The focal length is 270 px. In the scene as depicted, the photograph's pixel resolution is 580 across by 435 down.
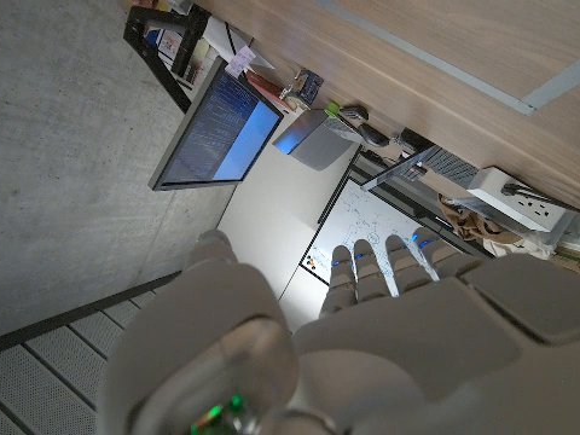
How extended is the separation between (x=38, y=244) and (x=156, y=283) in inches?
41.05

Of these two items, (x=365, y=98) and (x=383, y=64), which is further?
(x=365, y=98)

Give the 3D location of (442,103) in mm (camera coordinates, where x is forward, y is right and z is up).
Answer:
(381, 224, 153)

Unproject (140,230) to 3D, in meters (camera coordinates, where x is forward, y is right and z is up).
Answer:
(1.855, -0.974, -0.082)

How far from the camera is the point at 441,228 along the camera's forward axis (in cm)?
189.0

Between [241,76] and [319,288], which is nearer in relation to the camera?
[241,76]

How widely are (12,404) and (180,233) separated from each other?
127.8cm

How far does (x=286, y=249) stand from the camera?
253.3 centimetres

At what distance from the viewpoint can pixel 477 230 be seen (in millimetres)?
1503

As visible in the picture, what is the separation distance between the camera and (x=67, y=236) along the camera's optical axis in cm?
141.8

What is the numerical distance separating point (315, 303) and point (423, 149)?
2088 millimetres

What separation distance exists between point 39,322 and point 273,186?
1752 mm

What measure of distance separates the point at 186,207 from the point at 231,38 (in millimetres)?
1554

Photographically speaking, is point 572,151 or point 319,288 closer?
point 572,151

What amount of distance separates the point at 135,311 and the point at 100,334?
288mm

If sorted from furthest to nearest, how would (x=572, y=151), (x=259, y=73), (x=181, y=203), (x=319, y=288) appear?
(x=319, y=288) > (x=181, y=203) > (x=259, y=73) > (x=572, y=151)

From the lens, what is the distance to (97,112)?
48.93 inches

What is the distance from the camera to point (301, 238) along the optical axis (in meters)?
2.489

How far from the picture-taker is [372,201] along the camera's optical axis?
2038 millimetres

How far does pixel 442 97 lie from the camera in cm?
36.6

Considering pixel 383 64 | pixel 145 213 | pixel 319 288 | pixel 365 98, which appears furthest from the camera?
pixel 319 288

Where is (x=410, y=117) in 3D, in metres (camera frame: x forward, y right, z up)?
(0.502, 0.231, 0.174)

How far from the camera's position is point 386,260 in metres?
1.981
